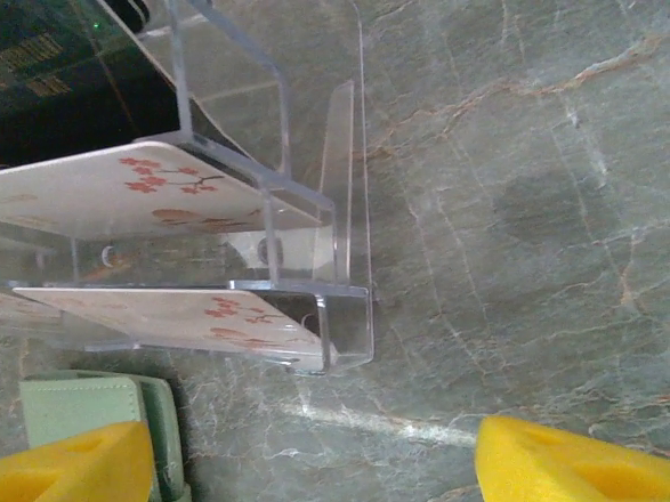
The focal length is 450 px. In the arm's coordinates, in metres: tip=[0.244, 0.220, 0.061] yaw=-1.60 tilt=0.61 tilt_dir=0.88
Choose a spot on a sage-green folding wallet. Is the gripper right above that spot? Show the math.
Sage-green folding wallet: at (67, 404)
Going straight down, the gripper lands at: (385, 375)
Gap right in the picture ≈ -0.121 m
Gap up in the picture ≈ -0.025 m
Picture right, in the arm's axes = (cos(yaw), sin(yaw)) = (cos(-1.60), sin(-1.60)) = (-0.029, -1.000)
Picture up, in the arm's axes = (-sin(yaw), cos(yaw)) = (1.000, -0.029)
Move = gap right · picture right + gap up · picture up = -0.121 · (-0.029, -1.000) + (-0.025) · (1.000, -0.029) = (-0.021, 0.122) m
Goal = tip + move = (0.244, 0.220) + (-0.021, 0.122) = (0.223, 0.342) m
Distance to move = √((-0.021)² + 0.122²) = 0.124 m
Lined up (within 0.02 m)? 0.124 ≥ 0.02, so no
